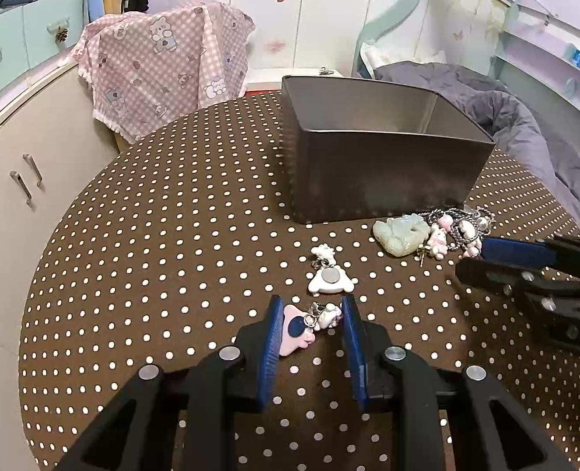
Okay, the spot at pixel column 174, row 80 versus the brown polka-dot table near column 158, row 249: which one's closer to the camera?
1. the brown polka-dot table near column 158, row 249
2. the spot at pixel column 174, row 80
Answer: 1
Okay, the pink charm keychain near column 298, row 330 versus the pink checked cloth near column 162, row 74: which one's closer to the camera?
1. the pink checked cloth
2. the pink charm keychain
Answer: 2
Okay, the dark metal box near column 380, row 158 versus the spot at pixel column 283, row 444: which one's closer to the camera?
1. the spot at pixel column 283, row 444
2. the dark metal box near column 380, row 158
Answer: 1
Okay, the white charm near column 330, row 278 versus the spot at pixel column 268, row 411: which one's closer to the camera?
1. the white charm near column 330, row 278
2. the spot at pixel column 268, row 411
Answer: 2
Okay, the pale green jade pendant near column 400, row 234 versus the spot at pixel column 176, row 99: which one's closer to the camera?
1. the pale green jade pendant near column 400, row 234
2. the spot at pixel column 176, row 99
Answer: 1
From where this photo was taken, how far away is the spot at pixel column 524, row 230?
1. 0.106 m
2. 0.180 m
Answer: 2
